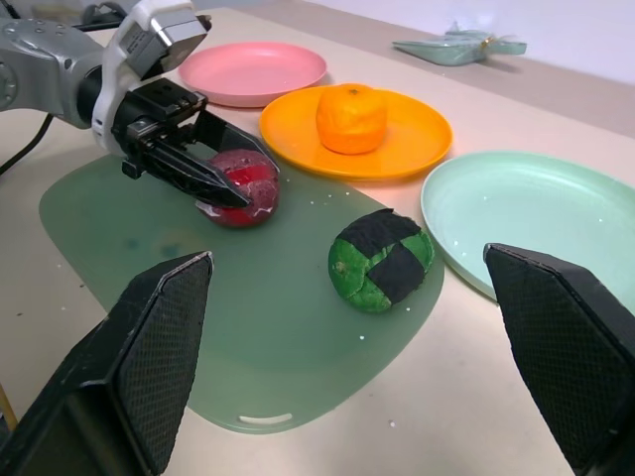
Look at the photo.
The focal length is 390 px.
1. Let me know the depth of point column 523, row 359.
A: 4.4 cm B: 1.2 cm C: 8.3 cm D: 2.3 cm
C: 8.3 cm
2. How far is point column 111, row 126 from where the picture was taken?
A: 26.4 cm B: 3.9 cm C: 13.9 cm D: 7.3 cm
A: 26.4 cm
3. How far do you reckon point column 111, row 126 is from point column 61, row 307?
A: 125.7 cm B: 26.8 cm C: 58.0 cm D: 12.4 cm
D: 12.4 cm
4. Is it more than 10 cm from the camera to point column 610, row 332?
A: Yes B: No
B: No
